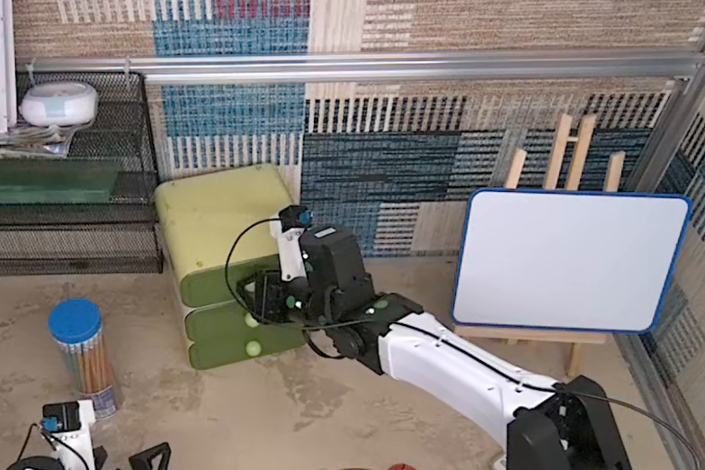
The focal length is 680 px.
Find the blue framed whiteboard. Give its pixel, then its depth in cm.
(604, 262), 97.6 cm
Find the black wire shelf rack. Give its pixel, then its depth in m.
(88, 212), 1.180 m
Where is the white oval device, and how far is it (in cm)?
(56, 104), 87.9 cm
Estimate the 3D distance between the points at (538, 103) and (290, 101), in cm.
37.8
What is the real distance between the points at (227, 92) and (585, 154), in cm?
50.8
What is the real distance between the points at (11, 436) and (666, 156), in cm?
110.2
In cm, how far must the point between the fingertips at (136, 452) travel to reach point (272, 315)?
23.6
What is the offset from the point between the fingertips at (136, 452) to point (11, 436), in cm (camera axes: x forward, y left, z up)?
19.0, 21.8, -1.0
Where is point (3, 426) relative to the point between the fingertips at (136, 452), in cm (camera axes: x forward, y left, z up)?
20.9, 23.7, 0.2
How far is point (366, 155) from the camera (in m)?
1.113
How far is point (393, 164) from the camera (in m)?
1.120
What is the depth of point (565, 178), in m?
0.929
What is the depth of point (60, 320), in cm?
89.6
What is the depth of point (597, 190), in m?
0.943
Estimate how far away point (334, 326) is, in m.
0.745
